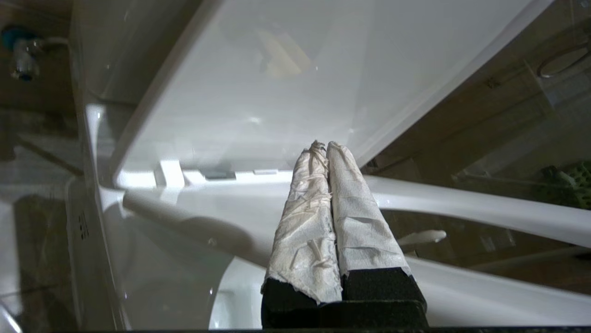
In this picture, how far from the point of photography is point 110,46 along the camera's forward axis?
0.248 m

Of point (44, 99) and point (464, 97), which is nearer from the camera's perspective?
point (44, 99)

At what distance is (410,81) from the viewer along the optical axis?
382 millimetres

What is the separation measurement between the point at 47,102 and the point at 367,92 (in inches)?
25.25

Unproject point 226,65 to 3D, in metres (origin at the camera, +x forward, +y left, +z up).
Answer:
(0.227, 0.053, 0.080)

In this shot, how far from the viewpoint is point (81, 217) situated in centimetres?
54.6

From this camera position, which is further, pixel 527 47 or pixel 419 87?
pixel 527 47

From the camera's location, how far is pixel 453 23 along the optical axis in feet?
1.014

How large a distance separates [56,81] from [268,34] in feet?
1.815

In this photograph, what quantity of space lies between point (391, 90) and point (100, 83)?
0.322 meters

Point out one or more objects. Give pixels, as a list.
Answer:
- seat ring (461, 208)

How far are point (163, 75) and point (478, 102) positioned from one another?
3.661 ft

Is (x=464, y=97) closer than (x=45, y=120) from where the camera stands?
No

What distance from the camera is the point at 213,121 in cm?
27.9

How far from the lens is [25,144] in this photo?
0.583 meters

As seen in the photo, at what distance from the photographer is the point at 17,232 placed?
52.3cm

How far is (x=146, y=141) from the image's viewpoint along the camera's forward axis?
26.3cm

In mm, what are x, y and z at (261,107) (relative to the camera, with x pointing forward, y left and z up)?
(292, 35, 62)
